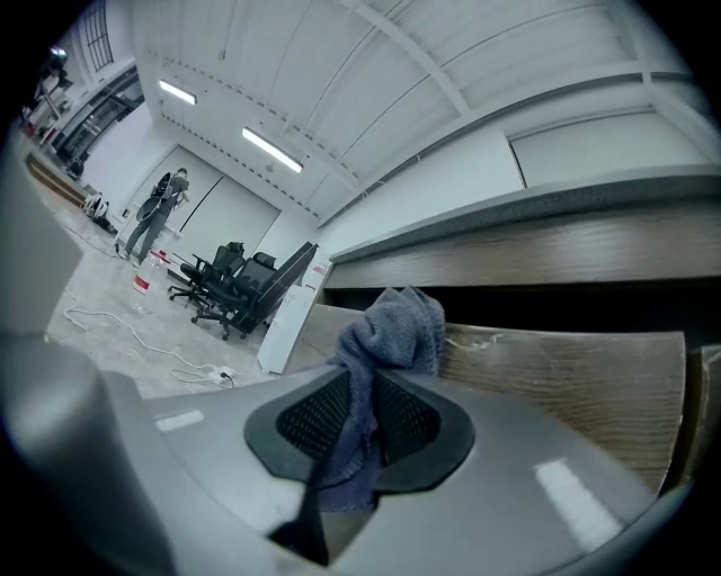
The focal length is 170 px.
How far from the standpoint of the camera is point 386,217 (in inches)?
60.08

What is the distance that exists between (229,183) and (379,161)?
326.2 centimetres

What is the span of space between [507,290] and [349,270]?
199 millimetres

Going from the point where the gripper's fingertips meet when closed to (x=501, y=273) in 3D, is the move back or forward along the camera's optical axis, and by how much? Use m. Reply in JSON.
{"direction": "back", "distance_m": 0.021}

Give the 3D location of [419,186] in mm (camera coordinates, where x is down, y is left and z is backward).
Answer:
(-897, -488, -1364)

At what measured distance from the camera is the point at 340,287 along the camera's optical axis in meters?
0.239

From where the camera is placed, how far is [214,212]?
2.638 m

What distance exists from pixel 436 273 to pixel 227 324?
7.004 ft

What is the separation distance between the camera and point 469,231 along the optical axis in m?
0.119

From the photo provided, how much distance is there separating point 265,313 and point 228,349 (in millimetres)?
1020

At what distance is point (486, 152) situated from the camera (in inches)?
34.86

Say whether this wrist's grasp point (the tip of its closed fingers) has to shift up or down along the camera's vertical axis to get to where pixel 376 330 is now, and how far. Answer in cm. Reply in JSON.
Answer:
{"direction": "up", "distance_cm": 2.5}

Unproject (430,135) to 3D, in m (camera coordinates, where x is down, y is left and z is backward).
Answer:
(-1.530, -0.665, -1.327)

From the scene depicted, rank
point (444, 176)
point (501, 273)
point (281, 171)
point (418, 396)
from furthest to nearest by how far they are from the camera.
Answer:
point (281, 171)
point (444, 176)
point (501, 273)
point (418, 396)

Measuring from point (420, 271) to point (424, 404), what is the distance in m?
0.103

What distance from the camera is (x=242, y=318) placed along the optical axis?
76.38 inches

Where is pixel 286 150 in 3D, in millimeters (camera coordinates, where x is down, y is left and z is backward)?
(-2136, 1243, -2109)

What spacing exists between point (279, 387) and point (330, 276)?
0.786 ft

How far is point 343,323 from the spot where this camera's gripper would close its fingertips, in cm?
8.6

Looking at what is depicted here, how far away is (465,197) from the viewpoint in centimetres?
87.4

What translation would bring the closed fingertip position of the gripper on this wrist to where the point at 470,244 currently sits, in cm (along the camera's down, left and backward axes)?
(-8.3, -8.5, -0.7)

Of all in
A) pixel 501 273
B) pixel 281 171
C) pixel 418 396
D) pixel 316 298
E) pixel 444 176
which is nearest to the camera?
pixel 418 396

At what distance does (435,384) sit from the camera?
0.243ft

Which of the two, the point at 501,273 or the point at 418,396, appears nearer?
the point at 418,396

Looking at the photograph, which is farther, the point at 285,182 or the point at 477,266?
the point at 285,182

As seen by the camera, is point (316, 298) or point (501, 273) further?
point (316, 298)

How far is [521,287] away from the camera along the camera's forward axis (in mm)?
74
